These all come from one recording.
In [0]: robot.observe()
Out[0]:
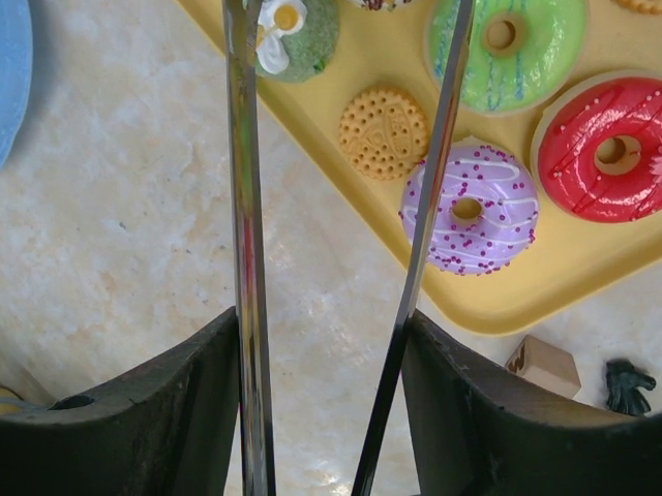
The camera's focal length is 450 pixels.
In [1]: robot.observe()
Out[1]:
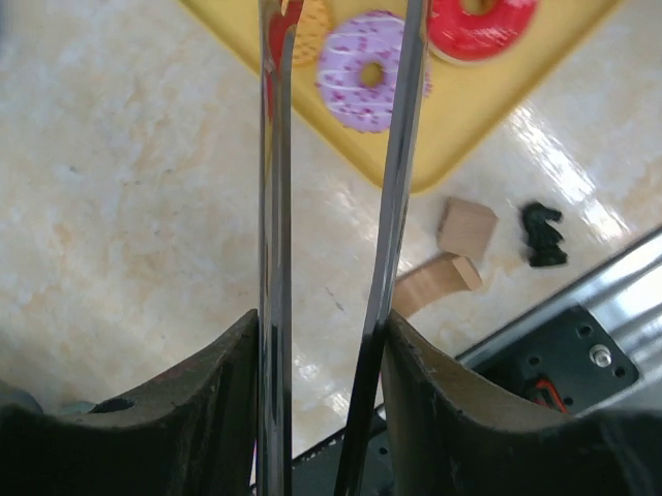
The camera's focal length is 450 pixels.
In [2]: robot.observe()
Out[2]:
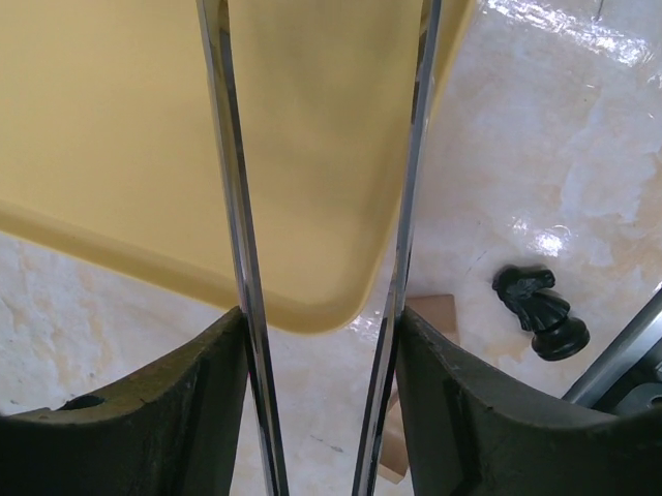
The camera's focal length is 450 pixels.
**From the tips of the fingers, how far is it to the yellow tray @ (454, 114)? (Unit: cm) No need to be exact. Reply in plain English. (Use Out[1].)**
19 cm, roughly.

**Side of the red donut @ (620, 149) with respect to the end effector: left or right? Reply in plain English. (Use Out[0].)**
I'd say right.

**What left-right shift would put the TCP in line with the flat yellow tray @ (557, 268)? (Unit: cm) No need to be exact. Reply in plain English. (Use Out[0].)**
13 cm right or so.

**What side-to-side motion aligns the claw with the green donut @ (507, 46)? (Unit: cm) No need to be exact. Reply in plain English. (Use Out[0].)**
Roughly 8 cm right for the green donut @ (507, 46).

